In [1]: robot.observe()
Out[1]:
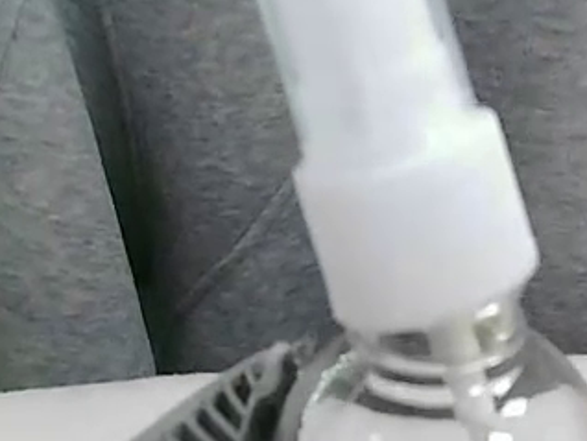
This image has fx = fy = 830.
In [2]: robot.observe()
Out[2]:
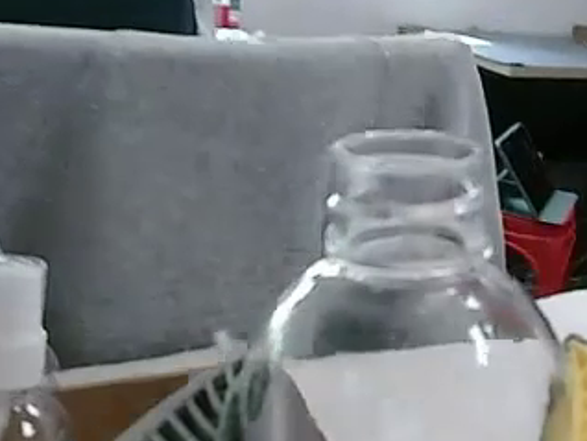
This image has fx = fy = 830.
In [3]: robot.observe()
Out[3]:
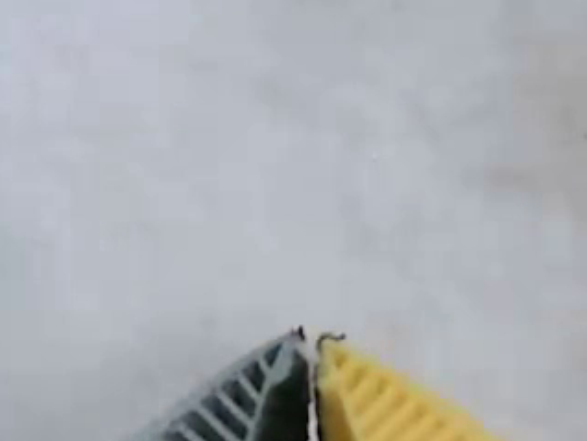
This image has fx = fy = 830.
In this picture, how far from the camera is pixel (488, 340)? 0.171 metres.
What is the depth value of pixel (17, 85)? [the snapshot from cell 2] 0.471 metres.
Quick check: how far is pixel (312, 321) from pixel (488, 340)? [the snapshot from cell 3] 0.038 metres.
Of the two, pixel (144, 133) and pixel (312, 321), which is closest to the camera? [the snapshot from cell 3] Pixel (312, 321).
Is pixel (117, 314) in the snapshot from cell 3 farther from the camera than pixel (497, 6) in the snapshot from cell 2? No.
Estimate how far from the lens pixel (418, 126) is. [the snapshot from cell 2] 0.587 metres.
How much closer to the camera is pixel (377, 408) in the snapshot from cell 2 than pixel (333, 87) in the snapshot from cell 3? 0.098 metres.
